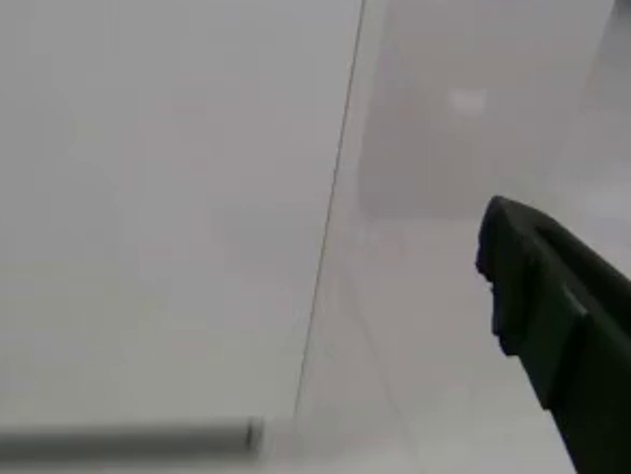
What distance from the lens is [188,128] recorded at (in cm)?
56.2

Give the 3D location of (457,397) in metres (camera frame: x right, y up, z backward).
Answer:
(0.180, -0.213, -0.987)

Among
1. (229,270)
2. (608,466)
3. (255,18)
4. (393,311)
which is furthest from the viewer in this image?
(393,311)

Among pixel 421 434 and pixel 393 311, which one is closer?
pixel 421 434

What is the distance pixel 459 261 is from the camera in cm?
121.9

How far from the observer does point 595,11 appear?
1255mm

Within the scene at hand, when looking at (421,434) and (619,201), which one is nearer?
(421,434)

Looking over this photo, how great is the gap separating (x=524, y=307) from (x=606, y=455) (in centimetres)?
2.8

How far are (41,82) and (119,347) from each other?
0.955 feet

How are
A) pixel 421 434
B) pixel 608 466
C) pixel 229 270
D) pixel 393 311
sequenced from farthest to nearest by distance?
pixel 393 311
pixel 421 434
pixel 229 270
pixel 608 466

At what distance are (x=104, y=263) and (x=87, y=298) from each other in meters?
0.045

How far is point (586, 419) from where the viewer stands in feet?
0.330

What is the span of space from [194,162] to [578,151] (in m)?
1.221

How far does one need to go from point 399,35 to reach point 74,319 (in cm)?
77.2

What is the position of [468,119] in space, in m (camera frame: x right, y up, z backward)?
(0.260, 0.207, -1.330)

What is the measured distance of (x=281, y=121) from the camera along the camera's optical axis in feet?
1.889

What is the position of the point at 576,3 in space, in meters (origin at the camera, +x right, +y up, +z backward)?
(0.412, 0.381, -1.252)

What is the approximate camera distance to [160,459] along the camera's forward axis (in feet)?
2.765

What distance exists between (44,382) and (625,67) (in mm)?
1742

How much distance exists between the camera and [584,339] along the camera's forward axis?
0.103 metres

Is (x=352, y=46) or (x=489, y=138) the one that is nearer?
(x=352, y=46)

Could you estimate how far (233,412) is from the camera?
774 millimetres

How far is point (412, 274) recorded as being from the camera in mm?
1178
